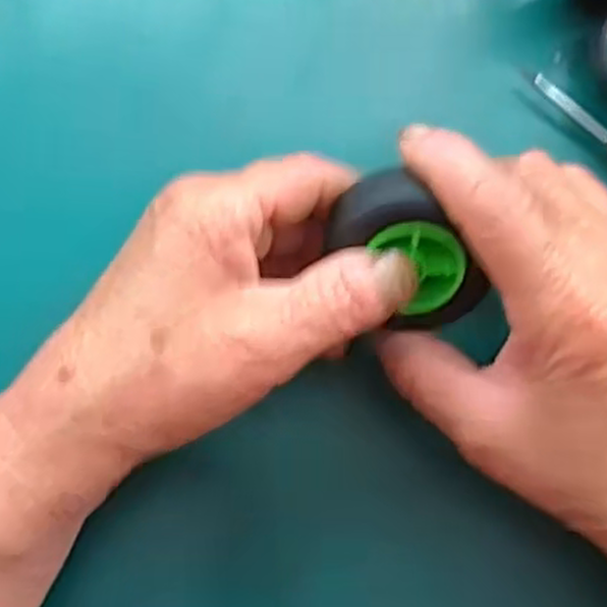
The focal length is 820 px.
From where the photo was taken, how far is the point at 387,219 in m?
0.232

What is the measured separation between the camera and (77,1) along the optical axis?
12.17 inches

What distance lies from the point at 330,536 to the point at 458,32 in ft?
0.632

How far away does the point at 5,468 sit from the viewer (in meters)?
0.213

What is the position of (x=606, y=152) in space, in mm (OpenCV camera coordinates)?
(109, -55, 298)

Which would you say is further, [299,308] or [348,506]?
[348,506]

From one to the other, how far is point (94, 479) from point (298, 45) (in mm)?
181

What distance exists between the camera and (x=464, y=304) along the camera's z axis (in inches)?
9.72

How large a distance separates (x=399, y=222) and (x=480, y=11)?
13.1 centimetres

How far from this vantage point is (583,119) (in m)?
0.301

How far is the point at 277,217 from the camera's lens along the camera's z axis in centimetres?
23.3

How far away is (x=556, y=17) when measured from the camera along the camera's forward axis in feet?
1.021

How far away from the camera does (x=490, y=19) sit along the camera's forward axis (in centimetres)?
31.5

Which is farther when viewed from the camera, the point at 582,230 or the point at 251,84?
the point at 251,84

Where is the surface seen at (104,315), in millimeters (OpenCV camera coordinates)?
(-52, 3, 214)

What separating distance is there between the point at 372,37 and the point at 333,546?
188 millimetres

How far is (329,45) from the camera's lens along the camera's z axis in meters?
0.313

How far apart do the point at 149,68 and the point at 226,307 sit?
0.445ft

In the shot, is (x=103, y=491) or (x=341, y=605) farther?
(x=341, y=605)

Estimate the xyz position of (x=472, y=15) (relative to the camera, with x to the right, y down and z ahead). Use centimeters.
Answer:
(6.6, -11.3, 31.6)

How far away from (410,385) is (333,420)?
0.052 m
